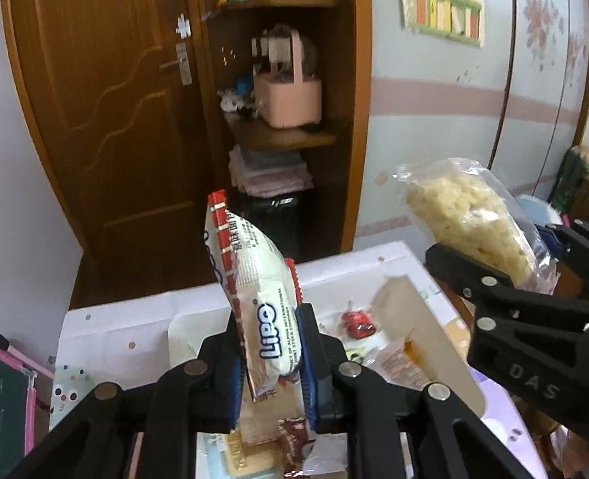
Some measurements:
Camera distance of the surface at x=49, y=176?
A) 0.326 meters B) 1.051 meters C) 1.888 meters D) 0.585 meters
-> B
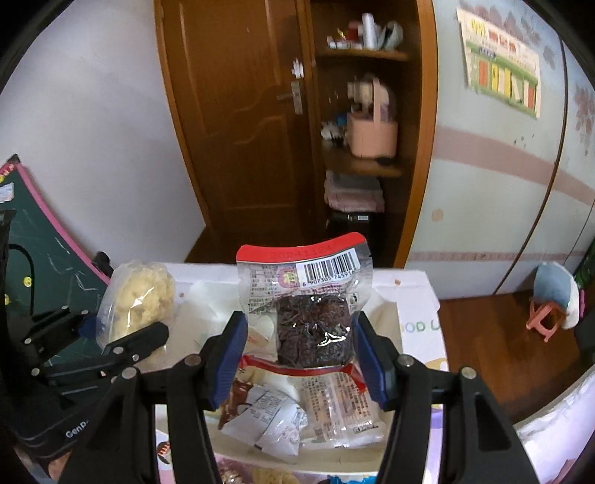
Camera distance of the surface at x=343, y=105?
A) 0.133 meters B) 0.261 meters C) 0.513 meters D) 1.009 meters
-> D
